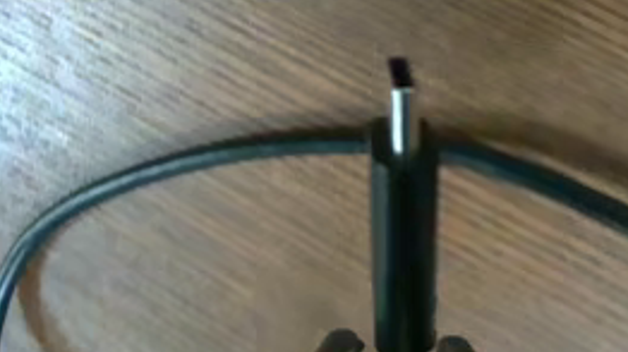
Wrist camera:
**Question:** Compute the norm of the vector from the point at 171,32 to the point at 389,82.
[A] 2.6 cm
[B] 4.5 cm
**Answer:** B

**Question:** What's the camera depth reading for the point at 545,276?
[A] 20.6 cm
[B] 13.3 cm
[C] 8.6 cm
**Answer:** B

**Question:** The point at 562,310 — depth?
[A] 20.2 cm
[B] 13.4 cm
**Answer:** B

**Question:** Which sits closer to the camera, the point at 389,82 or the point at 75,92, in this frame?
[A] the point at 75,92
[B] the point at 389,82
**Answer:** B

